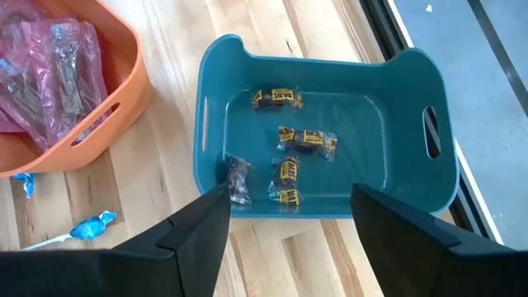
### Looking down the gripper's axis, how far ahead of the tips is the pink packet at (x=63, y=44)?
16.3 centimetres.

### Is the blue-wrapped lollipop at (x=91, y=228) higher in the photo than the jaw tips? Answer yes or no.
No.

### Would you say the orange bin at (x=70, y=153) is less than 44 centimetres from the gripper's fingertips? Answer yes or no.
Yes.

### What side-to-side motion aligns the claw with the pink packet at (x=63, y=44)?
Left 19.9 centimetres.

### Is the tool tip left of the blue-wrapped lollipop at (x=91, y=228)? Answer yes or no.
No.

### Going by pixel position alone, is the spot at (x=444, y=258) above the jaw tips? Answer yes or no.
No.

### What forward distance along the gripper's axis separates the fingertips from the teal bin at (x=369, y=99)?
19.9 centimetres.

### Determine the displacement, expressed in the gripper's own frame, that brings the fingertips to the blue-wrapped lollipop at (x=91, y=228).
Left 16.5 centimetres, down 8.9 centimetres and forward 9.5 centimetres.

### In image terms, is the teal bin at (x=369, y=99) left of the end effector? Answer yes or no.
No.

